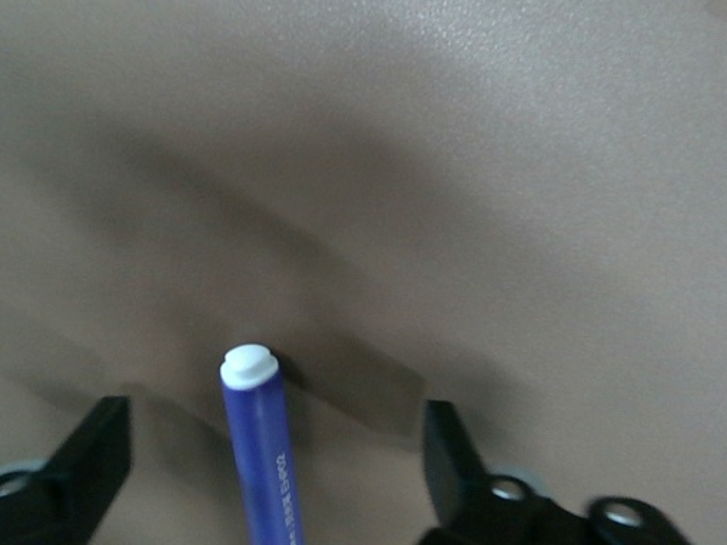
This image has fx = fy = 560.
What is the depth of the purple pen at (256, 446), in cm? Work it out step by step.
Real span: about 1.5 cm
Endpoints: (233, 450), (290, 442)
Span in pixels = sqrt((290 - 233)^2 + (450 - 442)^2) = 58 px
Distance from the camera = focal length * real span / span in pixels = 560 * 1.5 / 58 = 14.5 cm
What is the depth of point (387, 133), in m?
0.123
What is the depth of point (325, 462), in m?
0.151
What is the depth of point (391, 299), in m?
0.135
